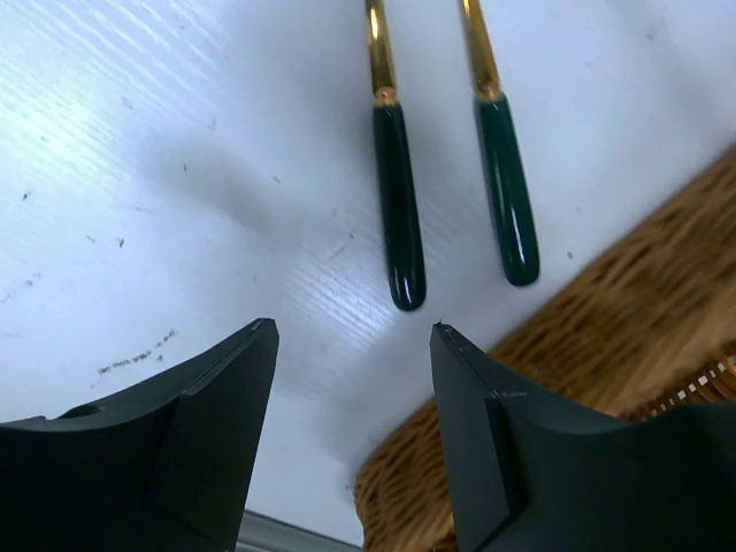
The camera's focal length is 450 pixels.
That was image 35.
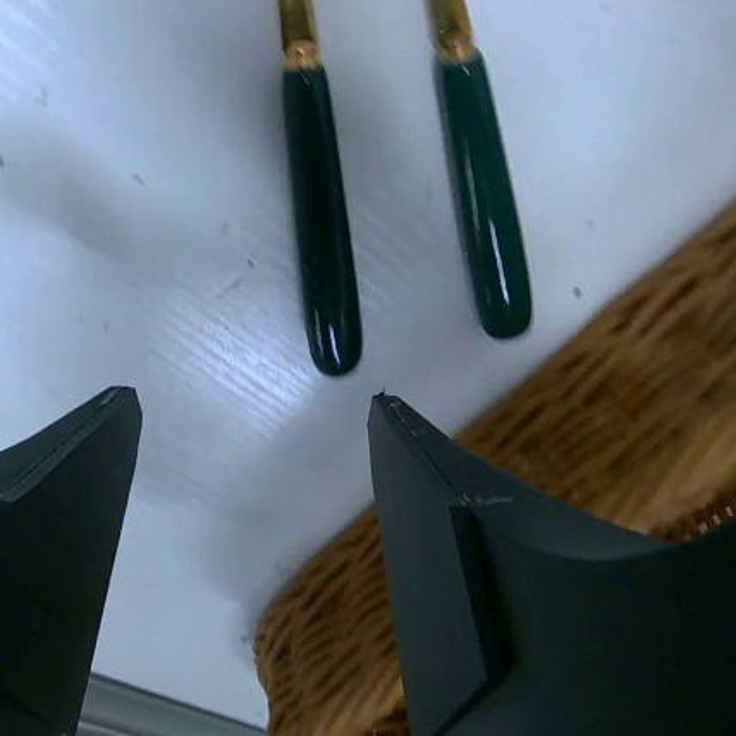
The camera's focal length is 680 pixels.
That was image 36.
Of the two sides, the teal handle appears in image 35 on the right.
